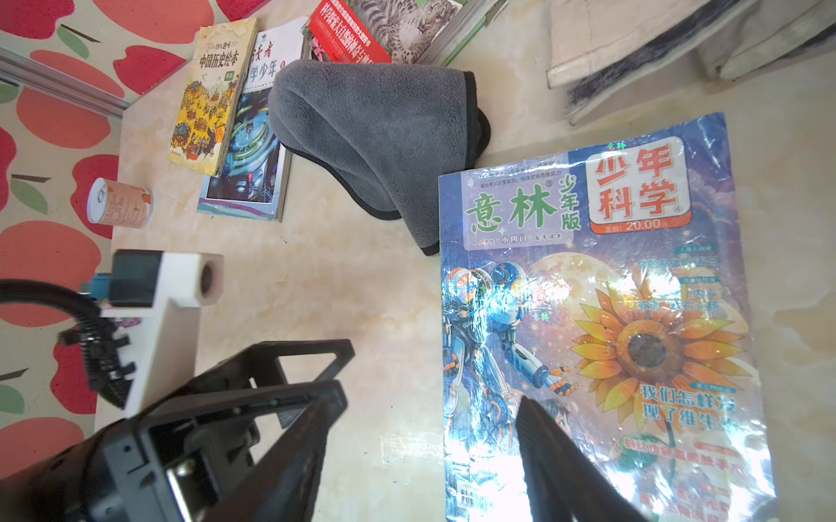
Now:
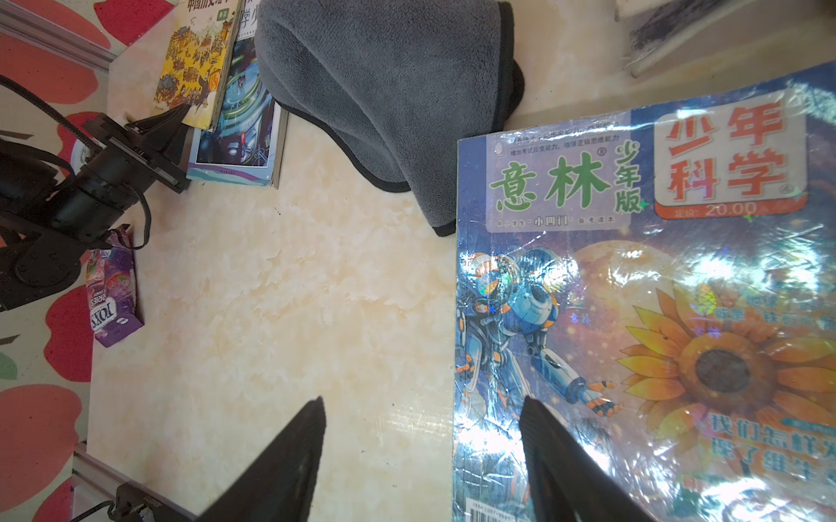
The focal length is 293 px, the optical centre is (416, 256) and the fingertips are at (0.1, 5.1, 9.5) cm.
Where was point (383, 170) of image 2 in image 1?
[378, 201]
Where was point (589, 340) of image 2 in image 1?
[549, 334]
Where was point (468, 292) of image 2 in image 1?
[451, 301]
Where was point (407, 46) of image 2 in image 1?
[394, 107]
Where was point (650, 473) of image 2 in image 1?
[601, 439]
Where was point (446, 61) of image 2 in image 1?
[425, 117]
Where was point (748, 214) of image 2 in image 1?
[655, 228]
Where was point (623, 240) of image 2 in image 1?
[569, 252]
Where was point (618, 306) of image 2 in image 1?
[569, 304]
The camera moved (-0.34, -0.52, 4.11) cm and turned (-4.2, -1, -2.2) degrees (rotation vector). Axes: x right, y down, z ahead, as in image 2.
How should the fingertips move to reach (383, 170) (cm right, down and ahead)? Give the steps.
Same point in image 1: (378, 201)
Lens distortion: small
With the camera's turn undone = (378, 201) rotated by (4.2, 1, 2.2) degrees = (385, 177)
Disparity in y = 177 - 170 = 7 px, too small to triangulate
Estimated depth ≈ 26.2 cm
Right of the camera ≈ -3.0 cm
Down from the camera ≈ -7.2 cm
Offset = (right, down, depth) - fingertips = (-3.0, -7.2, 26.2) - (0.1, 5.1, 9.5) = (-3.1, -12.3, 16.7) cm
Between the fingers? no
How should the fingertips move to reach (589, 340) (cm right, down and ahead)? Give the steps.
Same point in image 1: (549, 334)
Lens distortion: small
With the camera's turn undone = (549, 334) rotated by (4.2, 1, 2.2) degrees = (550, 317)
Disparity in x = 550 - 589 = -39 px
Pixels from centre = 550 - 416 = 134 px
Depth = (focal length * move right - pixels from centre * move ahead) / disparity = (293 * (-0.34) - 134 * 4.11) / (-39) = (-99.62 - 550.74) / (-39) = -650.36 / (-39) = 16.7 cm
Right of the camera ≈ 9.9 cm
Down from the camera ≈ 4.5 cm
Offset = (right, down, depth) - fingertips = (9.9, 4.5, 16.7) - (0.1, 5.1, 9.5) = (9.8, -0.6, 7.2) cm
Between the fingers? no
